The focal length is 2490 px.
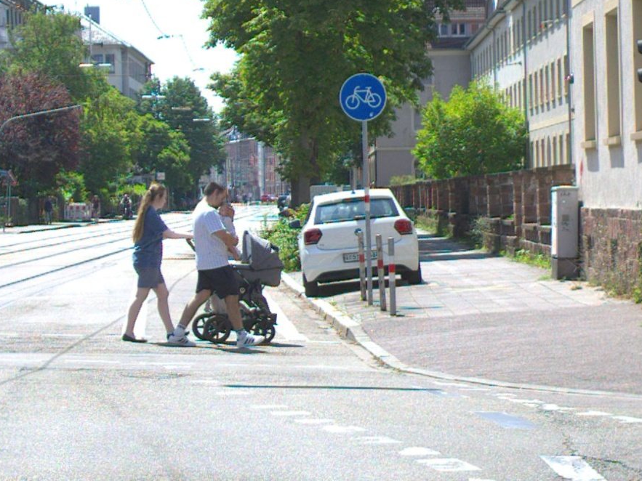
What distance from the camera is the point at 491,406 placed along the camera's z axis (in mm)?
17784

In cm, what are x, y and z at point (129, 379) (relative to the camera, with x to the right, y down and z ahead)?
(-156, 113, 2031)

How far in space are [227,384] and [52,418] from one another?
3340 millimetres

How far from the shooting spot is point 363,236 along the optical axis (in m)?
35.5

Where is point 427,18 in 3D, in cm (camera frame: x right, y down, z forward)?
(253, -524, 5920)

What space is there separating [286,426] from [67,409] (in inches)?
81.1

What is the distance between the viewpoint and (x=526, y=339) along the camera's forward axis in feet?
80.1

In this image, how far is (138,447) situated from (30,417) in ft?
8.07

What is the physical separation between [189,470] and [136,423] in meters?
2.73

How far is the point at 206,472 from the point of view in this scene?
13.3 metres

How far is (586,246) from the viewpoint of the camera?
34639 millimetres

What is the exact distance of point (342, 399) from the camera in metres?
18.1

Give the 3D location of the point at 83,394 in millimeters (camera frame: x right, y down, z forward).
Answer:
(-1784, 1155, 18756)

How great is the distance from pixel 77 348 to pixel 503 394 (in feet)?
19.9

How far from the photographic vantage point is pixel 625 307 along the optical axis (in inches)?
1075

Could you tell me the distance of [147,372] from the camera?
21.1 meters

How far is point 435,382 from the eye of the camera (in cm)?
2048

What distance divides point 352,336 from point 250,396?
8604 millimetres
